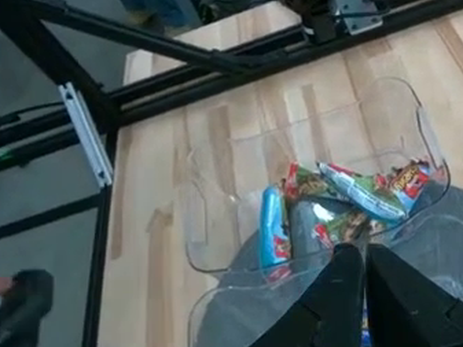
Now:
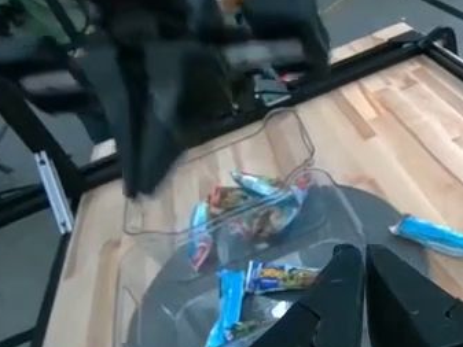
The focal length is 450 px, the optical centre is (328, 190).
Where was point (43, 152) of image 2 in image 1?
[68, 84]
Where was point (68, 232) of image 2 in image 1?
[107, 186]
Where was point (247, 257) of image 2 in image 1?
hidden
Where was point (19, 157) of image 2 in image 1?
hidden
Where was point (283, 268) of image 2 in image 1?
hidden
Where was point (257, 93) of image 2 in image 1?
[338, 18]
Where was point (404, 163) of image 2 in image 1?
out of view
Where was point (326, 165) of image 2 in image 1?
[434, 147]
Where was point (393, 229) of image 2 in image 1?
out of view
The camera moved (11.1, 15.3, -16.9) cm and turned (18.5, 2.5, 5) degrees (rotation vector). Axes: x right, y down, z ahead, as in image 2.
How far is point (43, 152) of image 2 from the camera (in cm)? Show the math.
Match in image 1: (68, 84)
Lens distortion: small
Corrected for the turn = (68, 84) rotated by (-18.5, -2.5, -5) degrees = (43, 254)
Disparity in y = 254 - 152 = 102 px
Pixels from centre = 254 - 190 = 64 px
Depth = (focal length · move down - pixels from centre · move ahead) / disparity = (450 · 15.3 - 64 · (-16.9)) / 102 = (6885 - (-1081.6)) / 102 = 7966.6 / 102 = 78.1 cm
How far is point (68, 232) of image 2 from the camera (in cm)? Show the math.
Match in image 1: (107, 186)
Lens distortion: small
Corrected for the turn = (107, 186) rotated by (-18.5, -2.5, -5) degrees = (75, 360)
Disparity in y = 360 - 232 = 128 px
Pixels from centre = 360 - 190 = 170 px
Depth = (focal length · move down - pixels from centre · move ahead) / disparity = (450 · 15.3 - 170 · (-16.9)) / 128 = (6885 - (-2873)) / 128 = 9758 / 128 = 76.2 cm
